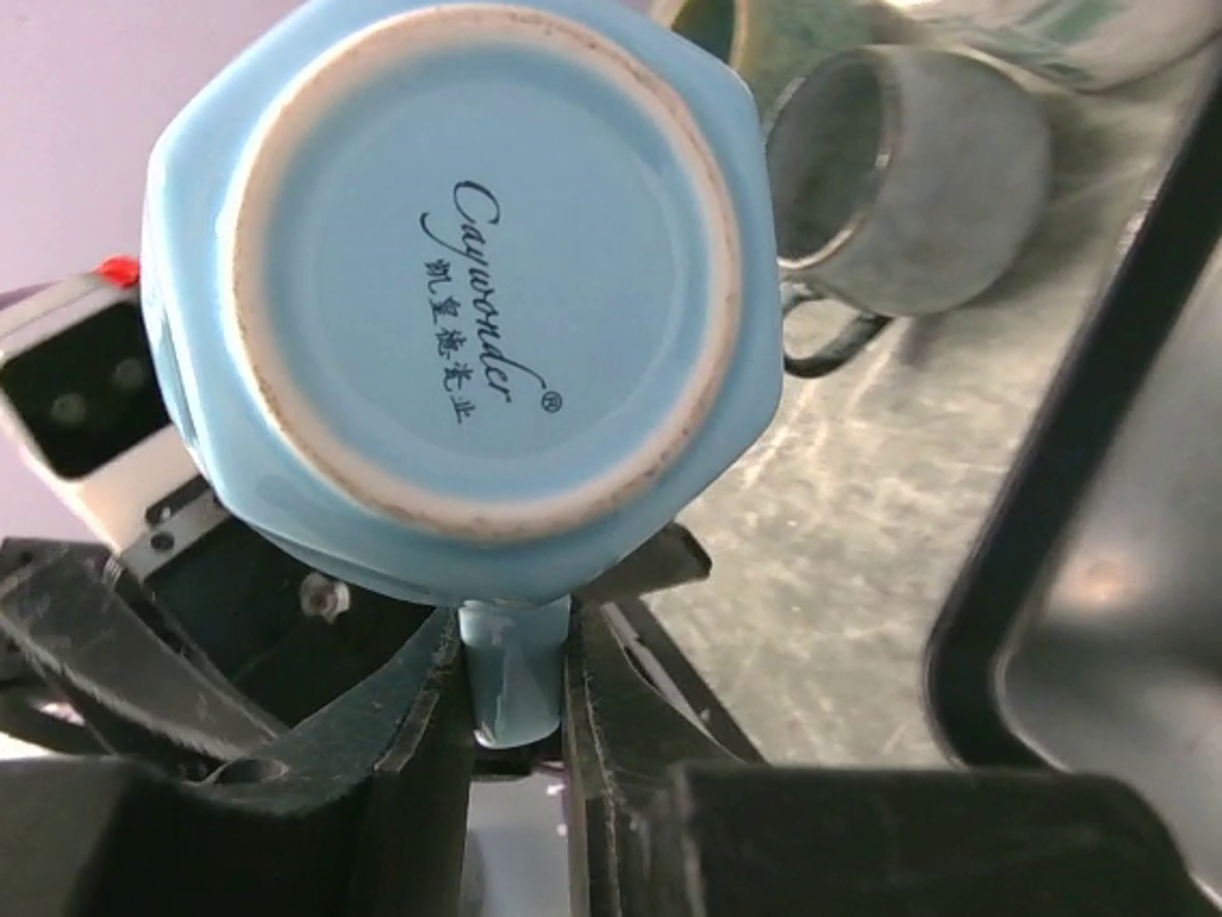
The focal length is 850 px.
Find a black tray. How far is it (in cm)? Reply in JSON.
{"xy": [1076, 642], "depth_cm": 29.7}
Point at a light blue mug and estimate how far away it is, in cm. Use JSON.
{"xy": [459, 261], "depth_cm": 7.7}
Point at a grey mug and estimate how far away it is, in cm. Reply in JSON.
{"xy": [908, 153], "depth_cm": 28.1}
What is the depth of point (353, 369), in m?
0.076
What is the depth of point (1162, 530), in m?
0.273
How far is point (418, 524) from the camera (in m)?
0.077
